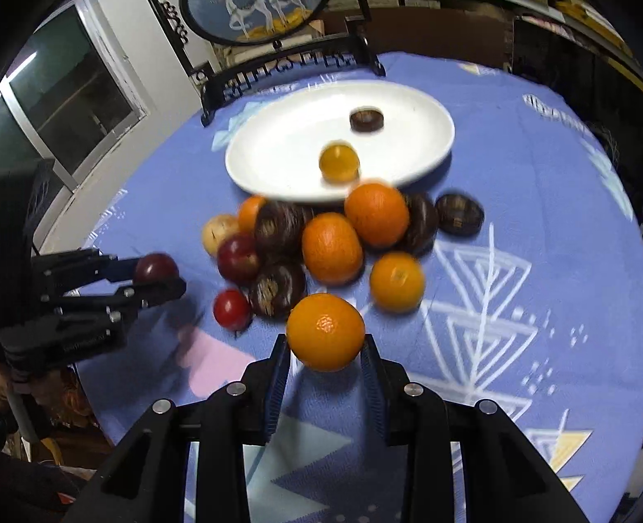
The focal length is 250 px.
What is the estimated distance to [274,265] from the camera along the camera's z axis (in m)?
0.18

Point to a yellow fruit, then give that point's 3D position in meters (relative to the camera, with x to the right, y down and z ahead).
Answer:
[339,162], at (0.015, -0.083, 0.202)

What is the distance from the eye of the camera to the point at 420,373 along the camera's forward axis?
0.13 m

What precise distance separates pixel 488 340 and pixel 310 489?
14.6cm

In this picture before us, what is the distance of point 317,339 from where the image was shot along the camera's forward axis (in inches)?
4.01

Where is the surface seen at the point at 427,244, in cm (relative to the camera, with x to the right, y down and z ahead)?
(7.2, -1.2, 16.2)

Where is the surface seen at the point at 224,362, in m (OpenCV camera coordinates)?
(-0.071, 0.073, 0.166)

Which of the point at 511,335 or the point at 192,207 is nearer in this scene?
the point at 511,335

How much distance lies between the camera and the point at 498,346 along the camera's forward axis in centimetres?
12.8

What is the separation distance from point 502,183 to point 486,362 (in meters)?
0.17

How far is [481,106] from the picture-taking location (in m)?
0.27

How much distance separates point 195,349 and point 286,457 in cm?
10.9

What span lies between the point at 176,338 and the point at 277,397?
0.496 feet

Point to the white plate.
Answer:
(283, 145)

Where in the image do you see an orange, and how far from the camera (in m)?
(325,331), 0.102 m

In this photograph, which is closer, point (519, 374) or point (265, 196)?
point (519, 374)

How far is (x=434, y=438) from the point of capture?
49mm

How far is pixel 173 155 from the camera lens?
1.316 ft

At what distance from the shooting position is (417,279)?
140 mm

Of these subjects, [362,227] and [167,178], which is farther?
[167,178]
